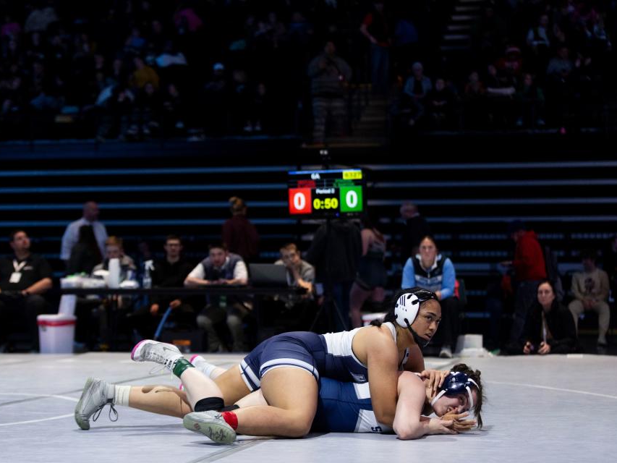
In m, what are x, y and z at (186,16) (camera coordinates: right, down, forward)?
(-2.16, -3.81, 20.12)

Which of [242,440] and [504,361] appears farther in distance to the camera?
[504,361]

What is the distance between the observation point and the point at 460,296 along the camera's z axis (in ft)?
41.7

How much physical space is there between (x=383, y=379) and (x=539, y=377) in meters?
4.14

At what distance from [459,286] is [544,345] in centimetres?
116

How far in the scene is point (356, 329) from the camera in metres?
6.40

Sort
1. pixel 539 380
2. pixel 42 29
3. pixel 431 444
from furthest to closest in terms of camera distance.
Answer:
pixel 42 29
pixel 539 380
pixel 431 444

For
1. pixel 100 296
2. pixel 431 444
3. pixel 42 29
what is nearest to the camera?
pixel 431 444

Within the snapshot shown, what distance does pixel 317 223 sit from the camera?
16.8 meters

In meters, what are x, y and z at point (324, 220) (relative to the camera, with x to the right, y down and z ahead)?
(0.19, -0.13, 13.38)

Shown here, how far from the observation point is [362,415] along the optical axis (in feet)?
21.0

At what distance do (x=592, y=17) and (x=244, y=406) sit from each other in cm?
1302

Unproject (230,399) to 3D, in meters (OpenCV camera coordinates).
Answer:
(-0.45, 0.97, 6.56)

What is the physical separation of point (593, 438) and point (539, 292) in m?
5.93

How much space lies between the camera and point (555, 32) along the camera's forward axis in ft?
57.0

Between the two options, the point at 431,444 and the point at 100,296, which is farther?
the point at 100,296

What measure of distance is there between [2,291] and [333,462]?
29.3 ft

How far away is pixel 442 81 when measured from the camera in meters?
16.9

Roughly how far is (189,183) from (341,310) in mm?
5698

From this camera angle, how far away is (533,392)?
872 cm

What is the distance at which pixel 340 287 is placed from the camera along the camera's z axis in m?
13.1

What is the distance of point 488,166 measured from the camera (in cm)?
1686

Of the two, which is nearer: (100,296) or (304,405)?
(304,405)
